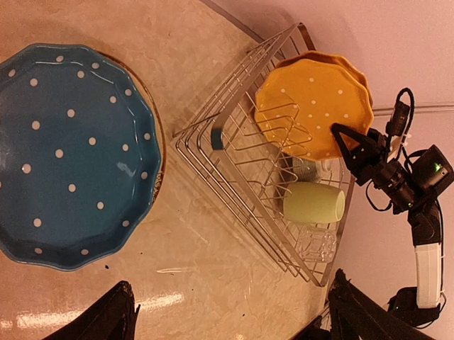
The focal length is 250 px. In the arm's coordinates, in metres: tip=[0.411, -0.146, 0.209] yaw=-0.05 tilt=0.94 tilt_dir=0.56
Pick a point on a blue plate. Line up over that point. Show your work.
Blue plate: pixel (81, 157)
Spot straight below the gripper: (94, 231)
Offset right in the image ~ -0.011 m
Offset up in the image ~ 0.068 m
Image right, in the arm's axes = (cos(yaw), sin(yaw)) = (cos(-0.05), sin(-0.05)) = (0.999, -0.050)
Image up, in the arm's axes = (-sin(yaw), cos(yaw)) = (0.050, 0.999)
Move = offset right * image right + offset up * image up = -0.011 * (0.999, -0.050) + 0.068 * (0.050, 0.999) = (-0.008, 0.068) m
New position = tip + move = (0.411, -0.146) + (-0.008, 0.068) = (0.403, -0.078) m
Length of the move = sqrt((-0.008)**2 + 0.068**2) = 0.068 m
Lined up already (within 0.02 m)? 0.068 >= 0.02, so no
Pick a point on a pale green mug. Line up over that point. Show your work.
Pale green mug: pixel (309, 202)
Spot straight below the gripper: (94, 231)
Offset right in the image ~ 0.343 m
Offset up in the image ~ 0.000 m
Image right, in the arm's axes = (cos(yaw), sin(yaw)) = (cos(-0.05), sin(-0.05)) = (0.999, -0.050)
Image up, in the arm's axes = (-sin(yaw), cos(yaw)) = (0.050, 0.999)
Move = offset right * image right + offset up * image up = 0.343 * (0.999, -0.050) + 0.000 * (0.050, 0.999) = (0.343, -0.017) m
New position = tip + move = (0.411, -0.146) + (0.343, -0.017) = (0.754, -0.163) m
Length of the move = sqrt(0.343**2 + (-0.017)**2) = 0.343 m
Lined up already (within 0.02 m)? 0.343 >= 0.02, so no
